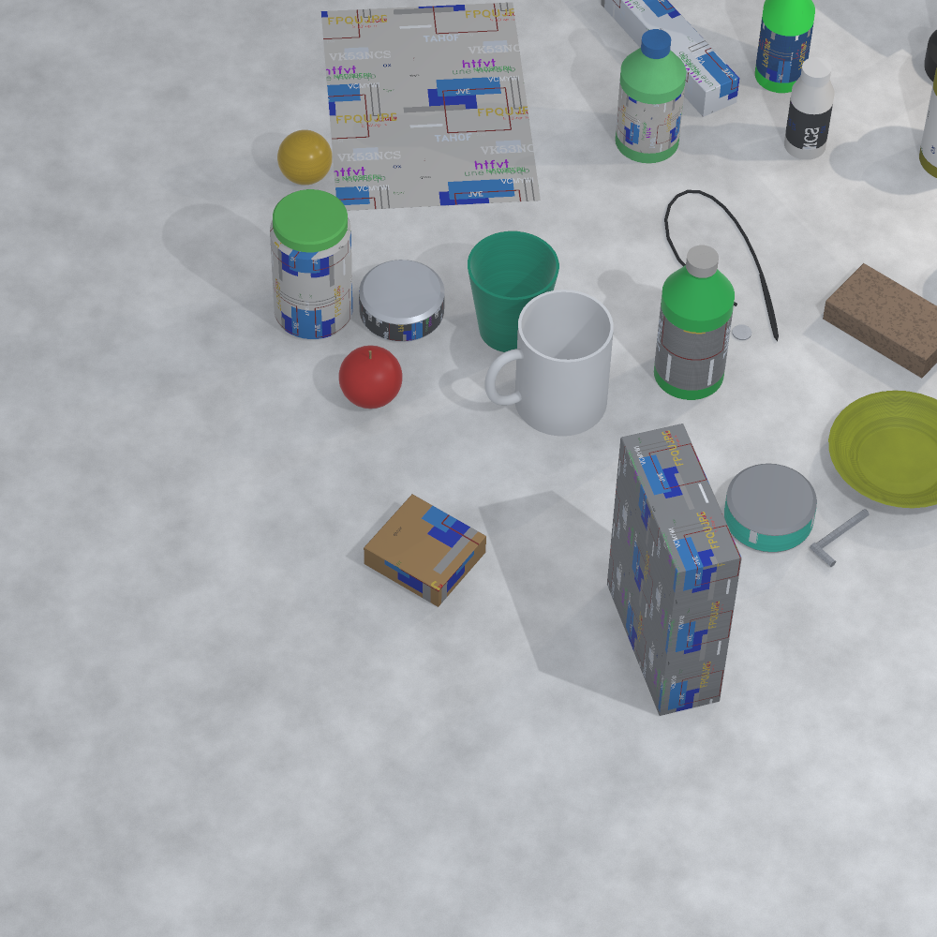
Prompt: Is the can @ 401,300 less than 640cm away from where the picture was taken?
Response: yep

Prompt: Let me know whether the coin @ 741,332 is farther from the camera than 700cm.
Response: nope

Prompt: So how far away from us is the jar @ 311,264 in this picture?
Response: 281cm

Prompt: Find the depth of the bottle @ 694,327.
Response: 278cm

